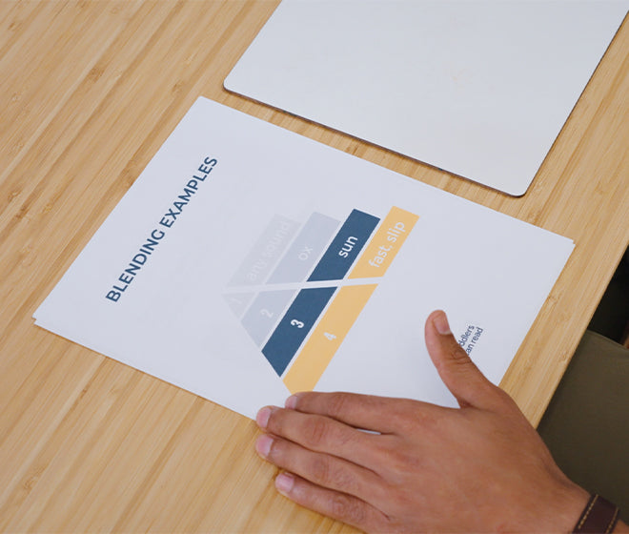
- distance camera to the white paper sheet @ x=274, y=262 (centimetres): 74.1
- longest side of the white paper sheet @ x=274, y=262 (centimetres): 31.0
